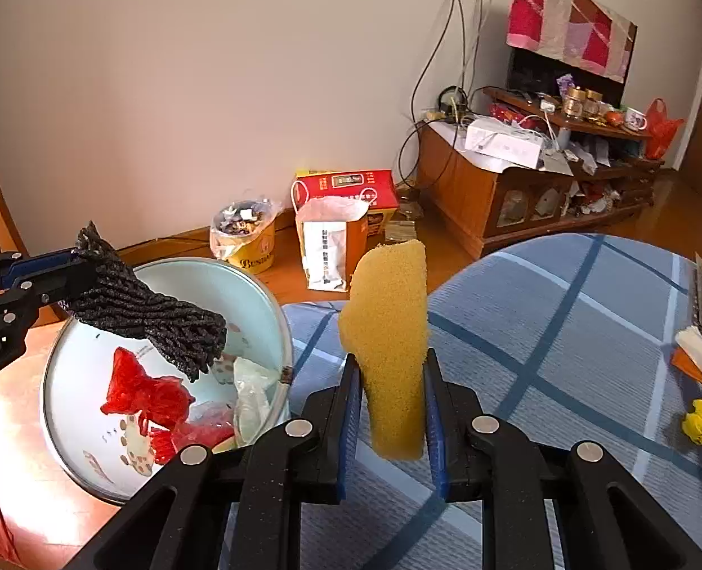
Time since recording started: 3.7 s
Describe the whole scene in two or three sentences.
The view is of a room with a wooden floor and a plain light wall, where two grippers are at work above a blue checked surface and a round, pale container. One gripper holds a dark, ridged piece of material over the container, while the other holds a yellow item in the middle of the view. In the background, a cluttered wooden cabinet holds a partly covered screen, and a few boxes and containers sit on the floor by the wall.

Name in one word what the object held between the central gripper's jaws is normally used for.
Cleaning

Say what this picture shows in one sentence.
A robotic gripper holds up a yellow sponge in a home, with a blue checked cloth surface beside it and a pale bin holding plastic bags to the left.

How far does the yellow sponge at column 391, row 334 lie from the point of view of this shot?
4.5 in

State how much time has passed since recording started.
3.7 seconds have passed since recording started.

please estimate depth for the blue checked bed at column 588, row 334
8.6 in

